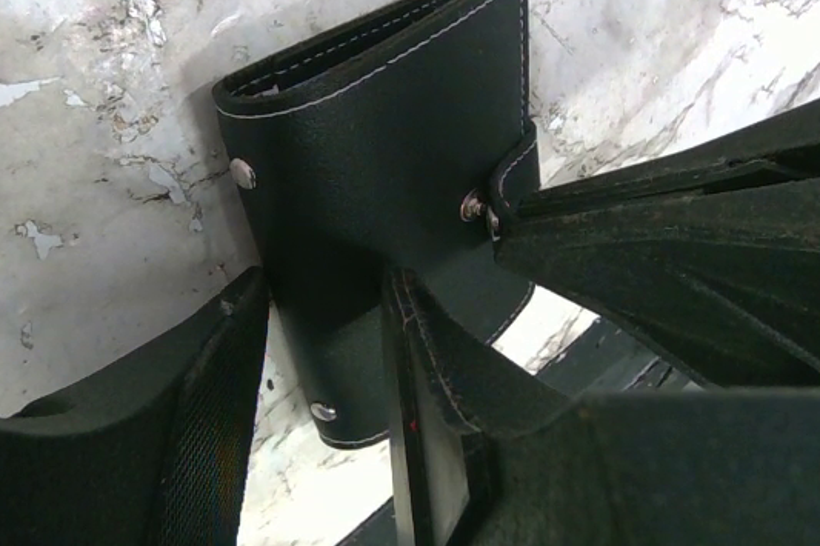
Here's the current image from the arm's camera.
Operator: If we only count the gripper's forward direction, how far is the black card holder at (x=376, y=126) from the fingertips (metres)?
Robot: 0.013 m
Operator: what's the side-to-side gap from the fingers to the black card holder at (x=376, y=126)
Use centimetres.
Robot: 1.1 cm right
